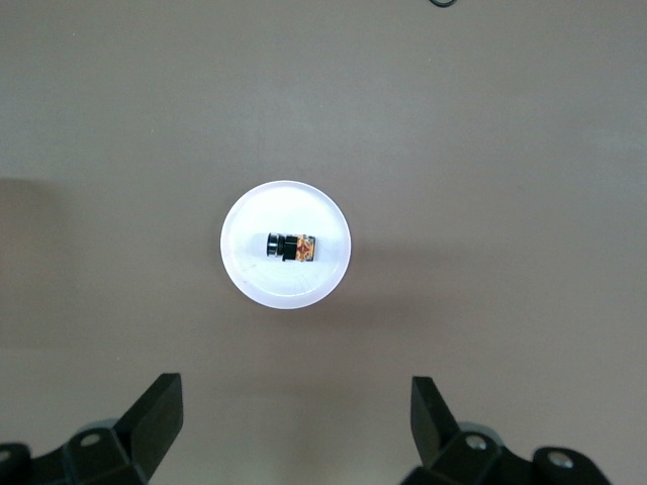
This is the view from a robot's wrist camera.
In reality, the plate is 0.185 metres wide.
